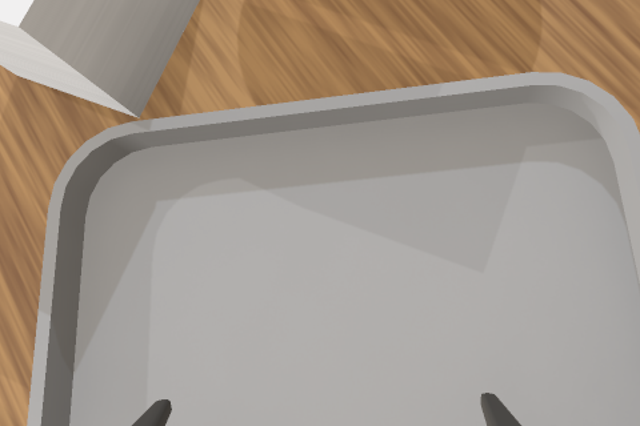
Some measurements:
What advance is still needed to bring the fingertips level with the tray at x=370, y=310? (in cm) 2.0 cm from the fingertips.
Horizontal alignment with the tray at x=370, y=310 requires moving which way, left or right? Right!
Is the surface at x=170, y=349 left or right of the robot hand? For the surface at x=170, y=349, it's left.
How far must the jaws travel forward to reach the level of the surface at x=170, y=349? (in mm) 20 mm from the fingertips.
